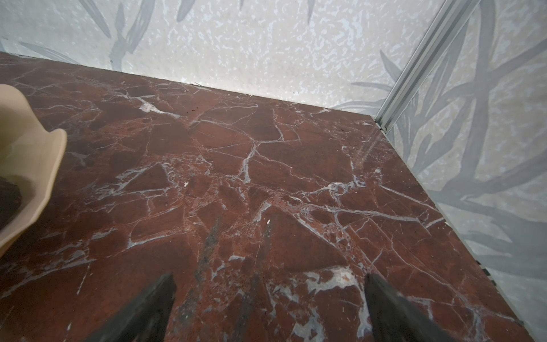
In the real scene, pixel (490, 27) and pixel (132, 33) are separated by 0.603 m, point to point.
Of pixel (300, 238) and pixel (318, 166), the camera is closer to pixel (300, 238).
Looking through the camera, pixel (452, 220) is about 0.320 m away.
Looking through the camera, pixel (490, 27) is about 0.300 m away.
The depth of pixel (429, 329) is 0.060 m.
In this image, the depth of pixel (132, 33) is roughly 0.360 m.
